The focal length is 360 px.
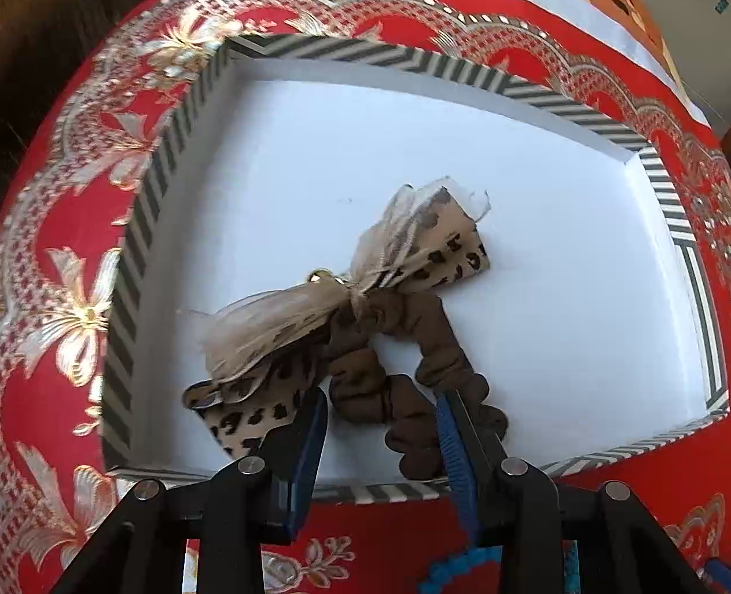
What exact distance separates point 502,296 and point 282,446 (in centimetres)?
12.5

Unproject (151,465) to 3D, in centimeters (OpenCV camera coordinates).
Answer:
(-8.0, 6.1, 10.4)

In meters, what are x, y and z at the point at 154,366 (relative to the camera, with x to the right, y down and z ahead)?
(-0.082, 0.026, 0.118)

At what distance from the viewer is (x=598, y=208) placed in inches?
8.08

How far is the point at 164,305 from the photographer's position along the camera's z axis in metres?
0.129

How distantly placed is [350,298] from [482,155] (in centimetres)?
13.5

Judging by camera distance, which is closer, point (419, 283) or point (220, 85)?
point (419, 283)

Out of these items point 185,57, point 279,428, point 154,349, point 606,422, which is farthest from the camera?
point 185,57

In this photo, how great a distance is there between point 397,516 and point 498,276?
0.121 metres

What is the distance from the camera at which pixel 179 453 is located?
0.373 feet

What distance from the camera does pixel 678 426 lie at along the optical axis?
0.158m

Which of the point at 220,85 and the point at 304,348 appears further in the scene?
the point at 220,85

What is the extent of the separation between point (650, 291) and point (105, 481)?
331 millimetres

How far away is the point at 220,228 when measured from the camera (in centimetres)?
15.2

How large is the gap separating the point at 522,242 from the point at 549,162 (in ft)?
0.266

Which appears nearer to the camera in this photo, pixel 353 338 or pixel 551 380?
pixel 353 338

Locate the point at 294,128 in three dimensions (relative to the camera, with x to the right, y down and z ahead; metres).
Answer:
(-0.040, -0.093, 0.180)

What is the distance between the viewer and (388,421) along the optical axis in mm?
127

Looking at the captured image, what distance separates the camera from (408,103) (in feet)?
0.664

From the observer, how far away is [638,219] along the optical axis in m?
0.214

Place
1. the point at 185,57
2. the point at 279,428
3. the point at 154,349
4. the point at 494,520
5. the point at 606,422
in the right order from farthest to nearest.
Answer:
the point at 185,57
the point at 606,422
the point at 154,349
the point at 279,428
the point at 494,520

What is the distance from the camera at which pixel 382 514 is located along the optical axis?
12.3 centimetres

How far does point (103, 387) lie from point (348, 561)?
0.112 metres
